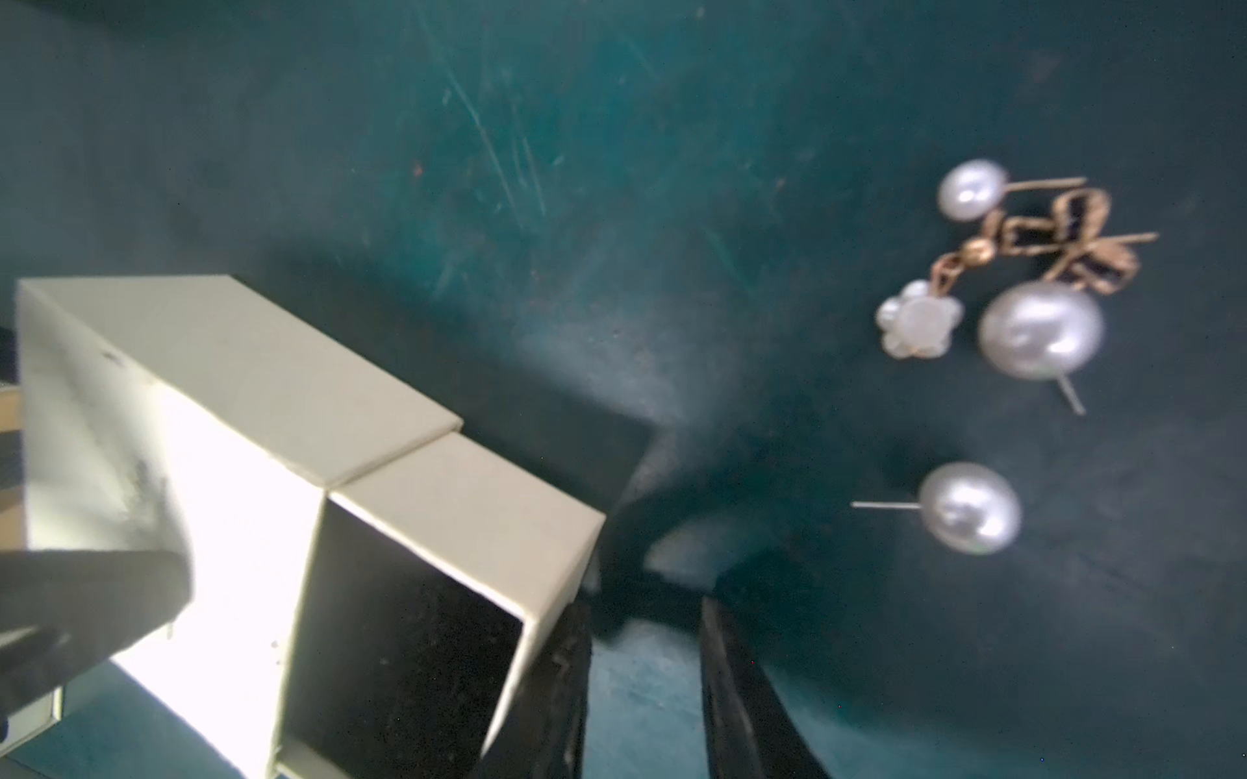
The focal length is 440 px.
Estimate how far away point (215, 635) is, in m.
0.089
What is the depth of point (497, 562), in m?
0.077
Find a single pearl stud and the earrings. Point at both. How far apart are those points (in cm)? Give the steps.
Single pearl stud: pixel (971, 508), depth ≈ 7.3 cm
Earrings: pixel (1042, 330), depth ≈ 6.6 cm
Difference across the image ≈ 2.7 cm
Depth difference = 7.3 − 6.6 = 0.7 cm
Distance = √(difference across the image² + depth difference²) = √(2.7² + 0.7²) = 2.8 cm
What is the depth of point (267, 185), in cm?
11.0
